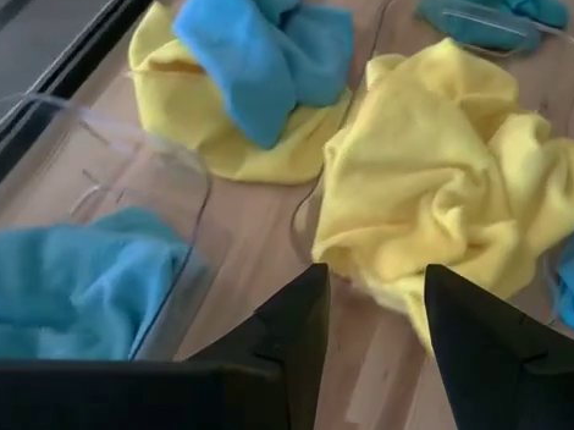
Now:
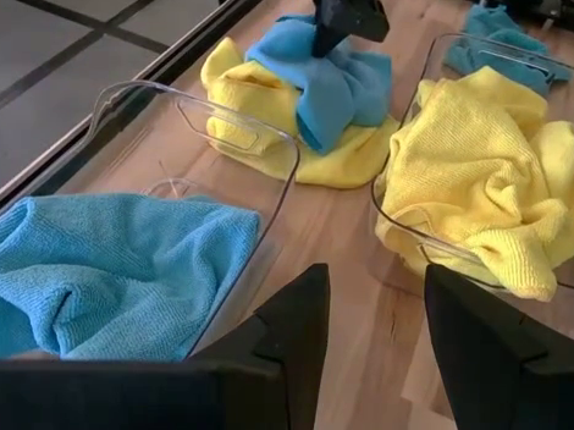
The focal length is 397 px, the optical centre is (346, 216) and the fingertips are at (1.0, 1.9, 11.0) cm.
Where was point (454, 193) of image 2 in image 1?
[397, 212]
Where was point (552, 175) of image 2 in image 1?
[512, 184]
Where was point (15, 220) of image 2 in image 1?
out of view
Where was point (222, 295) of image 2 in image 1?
[140, 342]
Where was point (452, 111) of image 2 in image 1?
[394, 113]
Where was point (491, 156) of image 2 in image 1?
[441, 165]
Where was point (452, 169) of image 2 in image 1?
[394, 183]
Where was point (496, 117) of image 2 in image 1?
[447, 117]
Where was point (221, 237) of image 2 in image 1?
[133, 280]
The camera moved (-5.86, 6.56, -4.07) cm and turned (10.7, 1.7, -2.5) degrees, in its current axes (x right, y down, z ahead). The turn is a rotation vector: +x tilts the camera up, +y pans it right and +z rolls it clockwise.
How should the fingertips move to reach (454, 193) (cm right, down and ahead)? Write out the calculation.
Match in image 1: (397, 212)
Lens distortion: small
Without the rotation = (397, 212) rotated by (-10.7, -1.7, 2.5) degrees = (384, 289)
Parallax in y = 289 - 193 = 96 px
Pixels from centre = 289 - 216 = 73 px
Depth = (focal length * move down - pixels from centre * move ahead) / parallax = (397 * 6.56 - 73 * (-4.07)) / 96 = (2604.32 - (-297.11)) / 96 = 2901.43 / 96 = 30.2 cm
Right of the camera = (x - centre x) * depth / focal length = (454 - 346) * 30.2 / 397 = 8.2 cm
Down from the camera = (y - centre y) * depth / focal length = (193 - 216) * 30.2 / 397 = -1.7 cm
From the fingertips = (right, down, depth) - fingertips = (8.2, -1.7, 30.2) - (1.0, 1.9, 11.0) = (7.2, -3.6, 19.2) cm
Between the fingers? no
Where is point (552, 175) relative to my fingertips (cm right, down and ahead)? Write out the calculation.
Match in image 1: (512, 184)
Lens distortion: small
Without the rotation = (512, 184) rotated by (-10.7, -1.7, 2.5) degrees = (499, 265)
Parallax in y = 265 - 175 = 90 px
Pixels from centre = 265 - 216 = 49 px
Depth = (focal length * move down - pixels from centre * move ahead) / parallax = (397 * 6.56 - 49 * (-4.07)) / 90 = (2604.32 - (-199.43)) / 90 = 2803.75 / 90 = 31.2 cm
Right of the camera ≈ 16.4 cm
Down from the camera ≈ -3.2 cm
From the fingertips = (right, down, depth) - fingertips = (16.4, -3.2, 31.2) - (1.0, 1.9, 11.0) = (15.4, -5.1, 20.2) cm
Between the fingers? no
